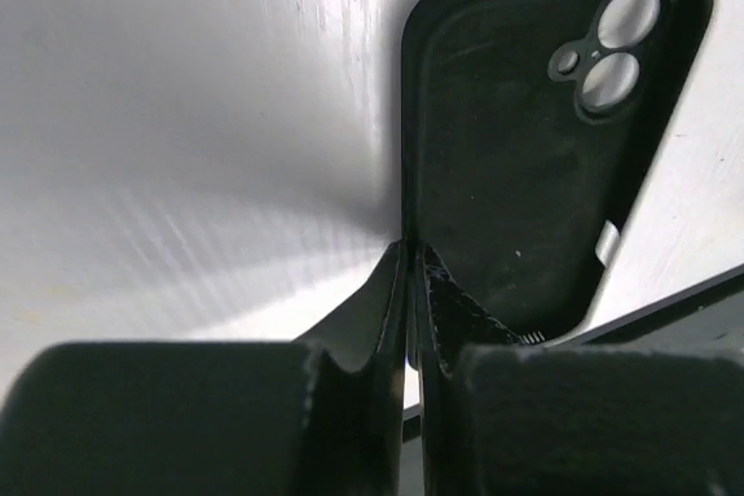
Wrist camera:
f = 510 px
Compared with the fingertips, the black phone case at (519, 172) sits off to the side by 1.3in right.
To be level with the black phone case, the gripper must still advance 0.7in.
